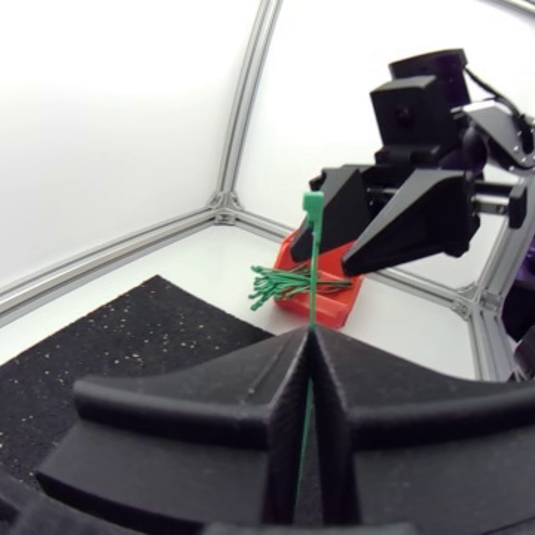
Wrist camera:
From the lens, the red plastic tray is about 52.8 cm away.
